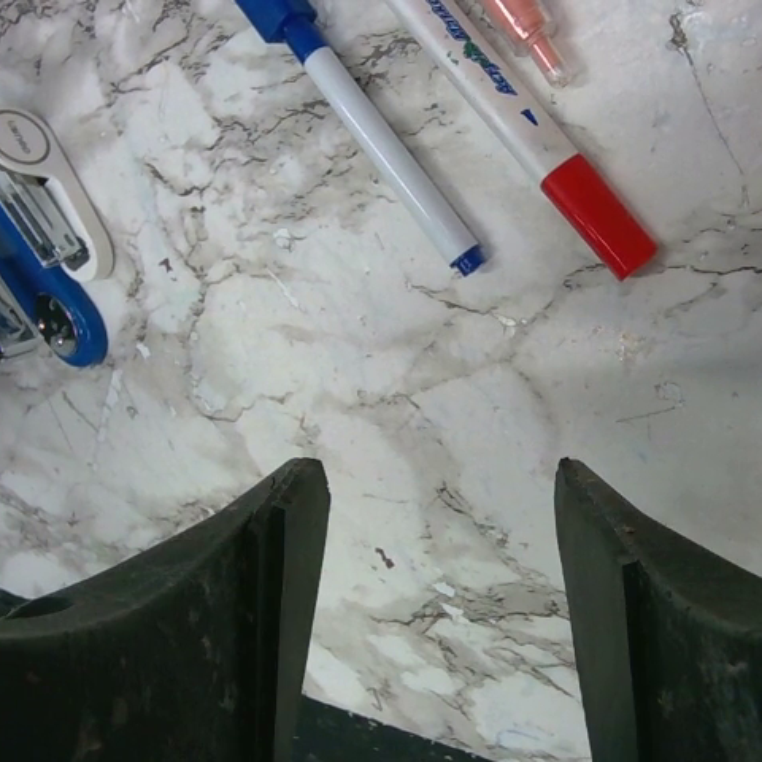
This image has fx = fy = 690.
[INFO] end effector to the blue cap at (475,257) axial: 6.4 centimetres
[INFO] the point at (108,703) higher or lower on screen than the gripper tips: lower
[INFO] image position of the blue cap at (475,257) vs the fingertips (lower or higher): higher
